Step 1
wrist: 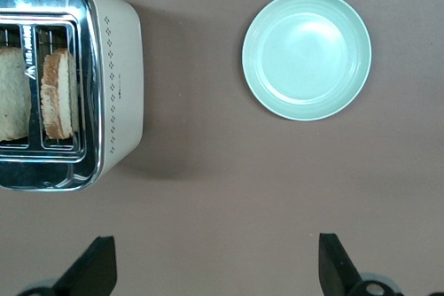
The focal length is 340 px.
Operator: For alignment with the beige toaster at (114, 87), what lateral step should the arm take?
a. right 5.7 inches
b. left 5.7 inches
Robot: b
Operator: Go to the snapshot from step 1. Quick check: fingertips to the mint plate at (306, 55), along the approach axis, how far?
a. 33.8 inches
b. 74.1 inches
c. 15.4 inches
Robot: c
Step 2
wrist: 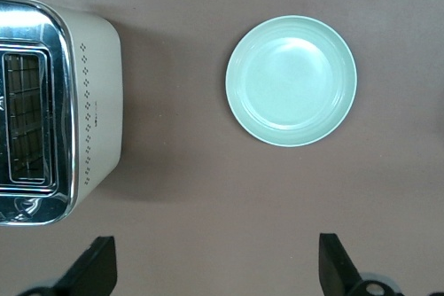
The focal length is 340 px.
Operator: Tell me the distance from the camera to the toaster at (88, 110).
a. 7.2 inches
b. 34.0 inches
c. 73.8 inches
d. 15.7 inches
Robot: d
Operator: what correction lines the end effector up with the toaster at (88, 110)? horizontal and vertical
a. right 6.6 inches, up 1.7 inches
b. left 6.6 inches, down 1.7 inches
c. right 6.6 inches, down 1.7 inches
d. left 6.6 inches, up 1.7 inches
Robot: d
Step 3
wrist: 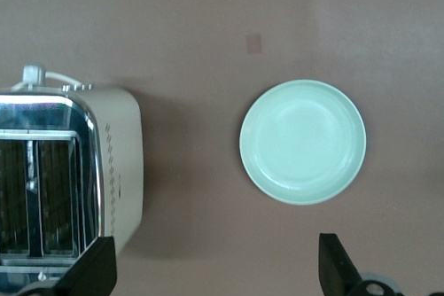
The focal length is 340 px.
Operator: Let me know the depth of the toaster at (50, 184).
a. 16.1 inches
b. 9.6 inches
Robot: a
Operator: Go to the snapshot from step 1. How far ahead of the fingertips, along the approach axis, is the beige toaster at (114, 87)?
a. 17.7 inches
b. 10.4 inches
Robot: b
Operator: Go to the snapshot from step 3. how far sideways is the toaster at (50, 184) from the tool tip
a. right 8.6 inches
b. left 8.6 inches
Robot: b
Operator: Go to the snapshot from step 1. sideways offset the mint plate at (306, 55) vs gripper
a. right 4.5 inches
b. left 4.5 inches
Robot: a
